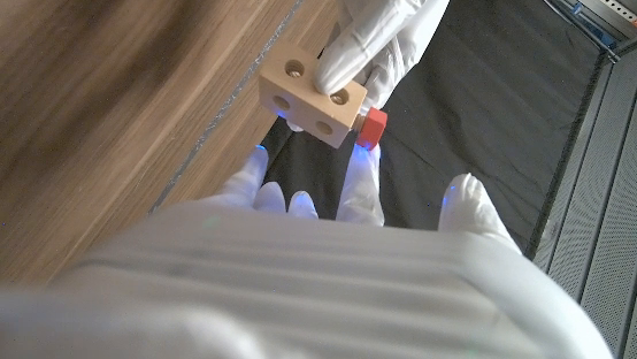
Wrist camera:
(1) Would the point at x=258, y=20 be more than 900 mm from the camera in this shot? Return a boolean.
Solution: false
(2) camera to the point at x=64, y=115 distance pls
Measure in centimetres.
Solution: 20.2 cm
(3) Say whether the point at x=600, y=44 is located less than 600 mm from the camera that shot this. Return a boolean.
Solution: false
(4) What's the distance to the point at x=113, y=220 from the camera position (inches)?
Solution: 12.4 in
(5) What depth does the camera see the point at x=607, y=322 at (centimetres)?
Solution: 105.4 cm
